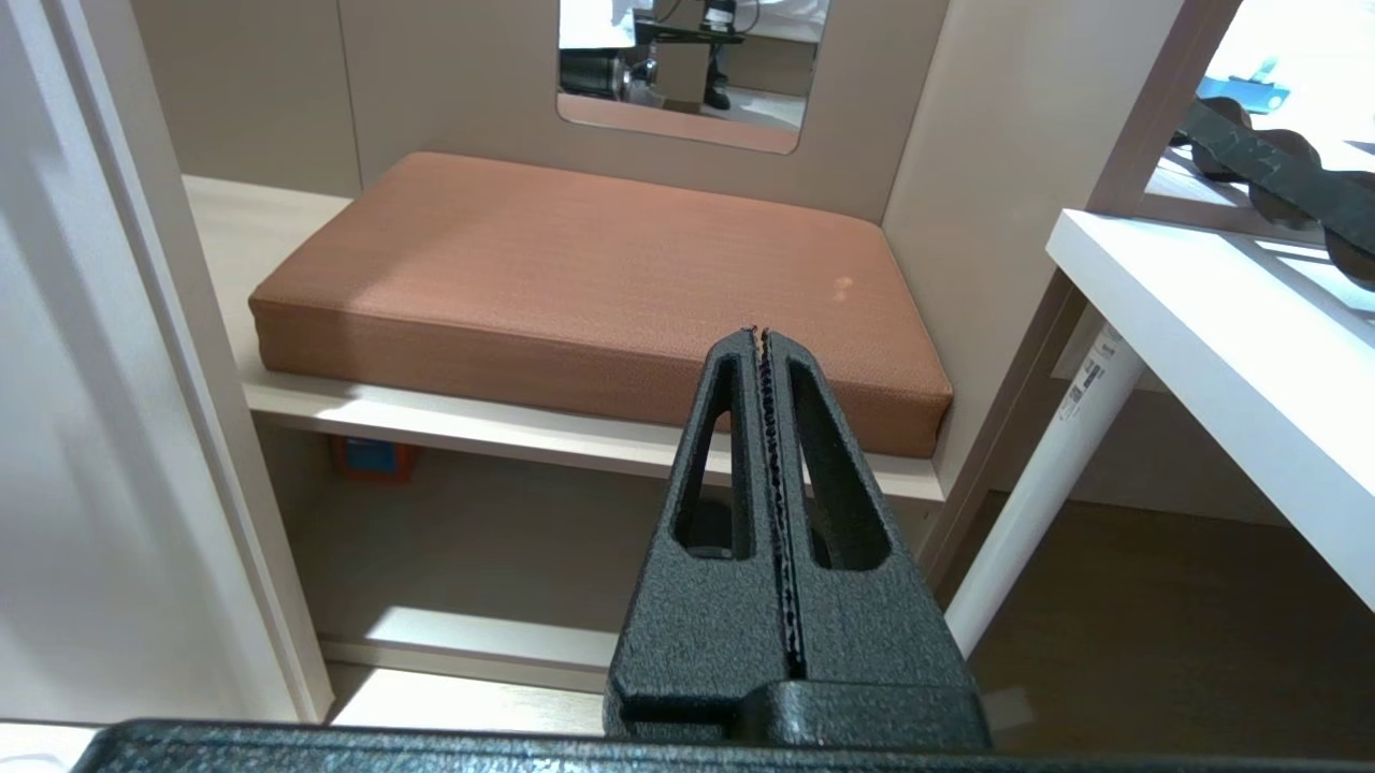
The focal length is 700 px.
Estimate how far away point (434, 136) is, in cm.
98.1
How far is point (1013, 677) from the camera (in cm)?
100.7
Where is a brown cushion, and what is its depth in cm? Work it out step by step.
Position in the image: (603, 257)
Edge pixels: (293, 252), (931, 343)
Size in the image = sqrt((931 - 293)^2 + (343 - 252)^2) = 644 px
Real size: about 66.7 cm
Distance = focal length * real size / size in the image = 700 * 66.7 / 644 = 72.5 cm
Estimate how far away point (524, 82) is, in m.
0.935
